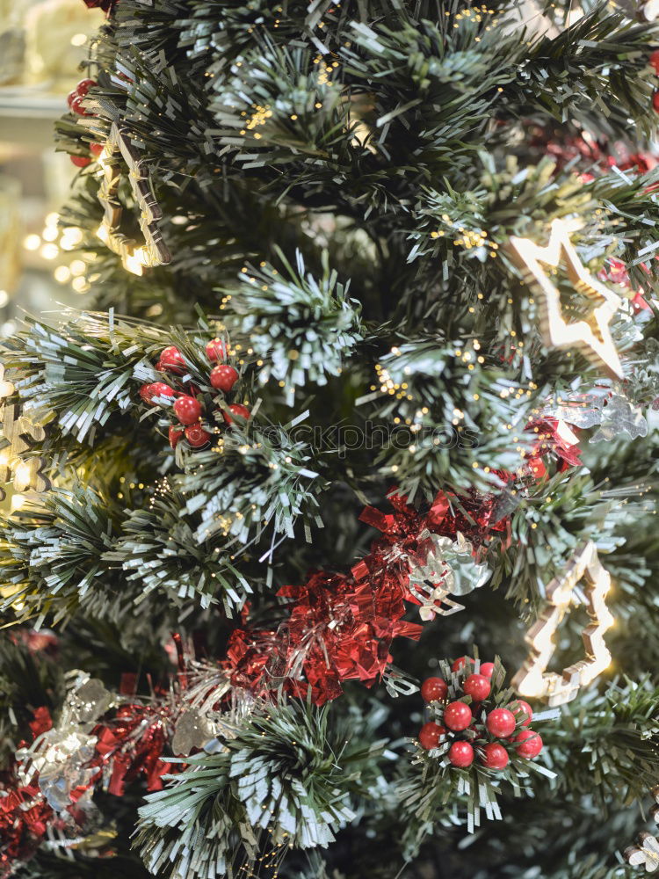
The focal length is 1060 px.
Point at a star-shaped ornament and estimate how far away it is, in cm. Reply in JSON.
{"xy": [551, 304], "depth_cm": 53.1}
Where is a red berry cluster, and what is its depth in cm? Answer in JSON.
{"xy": [477, 721], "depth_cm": 58.0}
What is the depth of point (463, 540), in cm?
57.6
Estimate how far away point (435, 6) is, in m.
0.573
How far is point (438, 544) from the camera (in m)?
0.571
